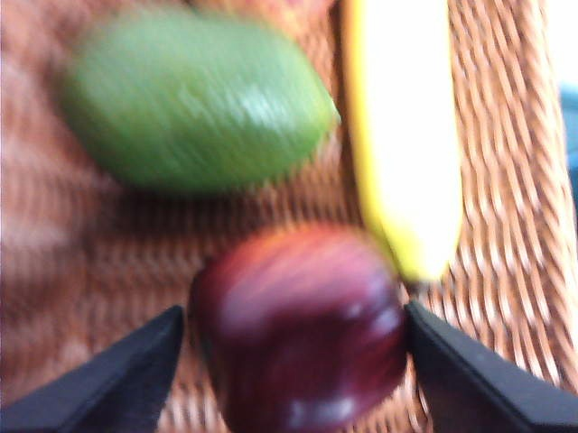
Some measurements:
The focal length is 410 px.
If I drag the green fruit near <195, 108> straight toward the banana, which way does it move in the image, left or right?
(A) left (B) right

B

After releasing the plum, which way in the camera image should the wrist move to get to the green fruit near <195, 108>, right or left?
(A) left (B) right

A

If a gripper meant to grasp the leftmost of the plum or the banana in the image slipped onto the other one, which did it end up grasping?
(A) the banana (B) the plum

A

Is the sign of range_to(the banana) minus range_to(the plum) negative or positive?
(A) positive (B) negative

A

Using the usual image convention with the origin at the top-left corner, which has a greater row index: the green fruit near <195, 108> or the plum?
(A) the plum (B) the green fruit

A

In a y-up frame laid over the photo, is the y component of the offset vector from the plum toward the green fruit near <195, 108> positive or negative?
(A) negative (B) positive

B

